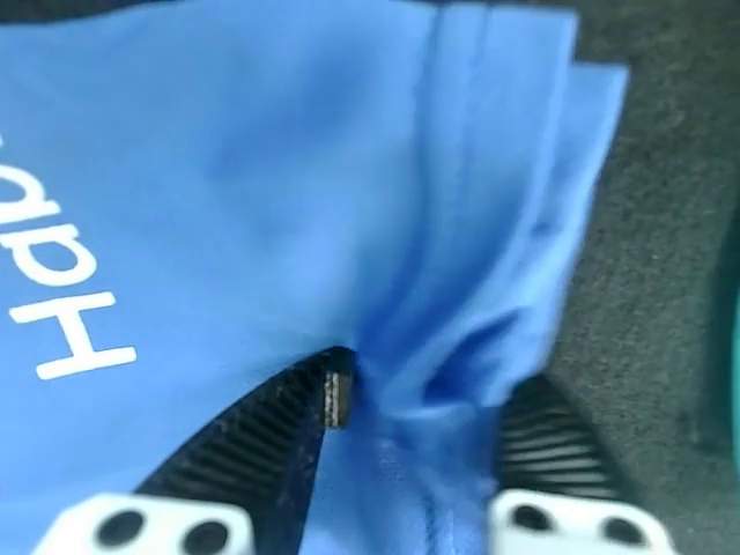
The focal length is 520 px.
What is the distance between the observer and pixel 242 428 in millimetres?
96

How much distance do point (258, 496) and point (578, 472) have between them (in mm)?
53

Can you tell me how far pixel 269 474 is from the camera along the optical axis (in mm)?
88

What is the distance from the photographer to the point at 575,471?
8.8cm

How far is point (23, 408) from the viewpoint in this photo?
11.3 cm

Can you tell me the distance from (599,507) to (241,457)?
59mm

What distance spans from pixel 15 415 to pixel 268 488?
2.67 inches

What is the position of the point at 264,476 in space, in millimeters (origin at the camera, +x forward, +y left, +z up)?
(87, 20, -33)

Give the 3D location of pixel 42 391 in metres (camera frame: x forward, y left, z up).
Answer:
(0.112, 0.073, -0.024)

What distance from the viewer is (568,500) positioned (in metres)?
0.081

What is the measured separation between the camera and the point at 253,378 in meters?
0.123

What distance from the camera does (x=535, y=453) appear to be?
9.2 cm

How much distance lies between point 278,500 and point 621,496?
5.5 centimetres

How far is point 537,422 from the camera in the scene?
9.9cm

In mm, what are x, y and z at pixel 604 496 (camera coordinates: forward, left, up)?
(84, -35, -35)

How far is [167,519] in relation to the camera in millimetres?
74
